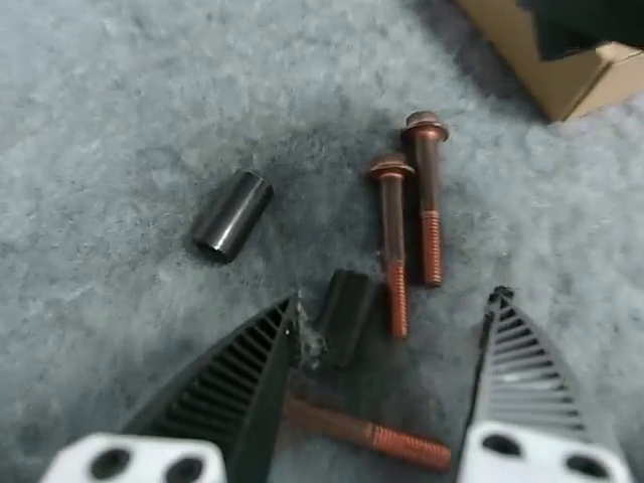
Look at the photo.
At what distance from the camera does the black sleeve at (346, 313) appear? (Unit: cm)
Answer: Around 15.6 centimeters.
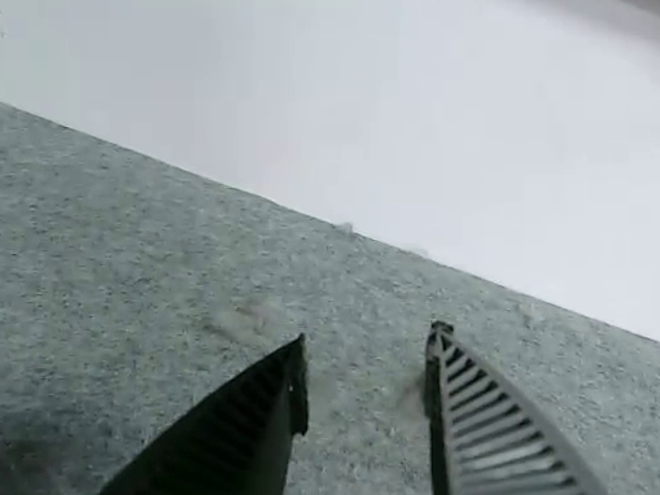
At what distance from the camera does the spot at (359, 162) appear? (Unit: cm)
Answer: Around 44.5 centimeters.
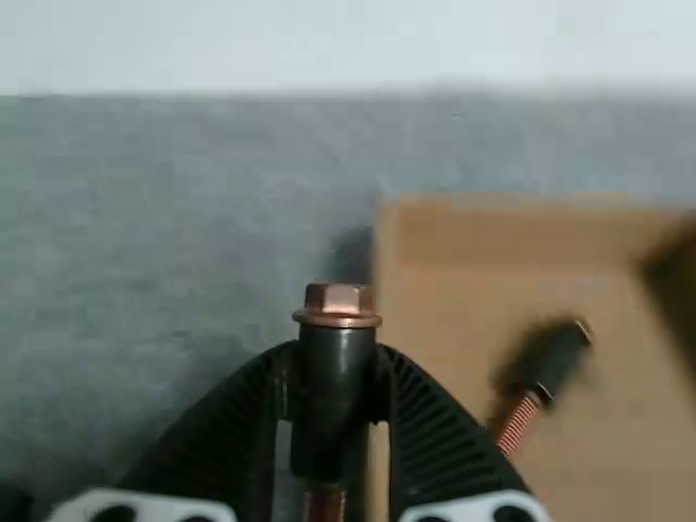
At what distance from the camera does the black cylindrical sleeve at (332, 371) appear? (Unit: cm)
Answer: Around 11.7 centimeters.
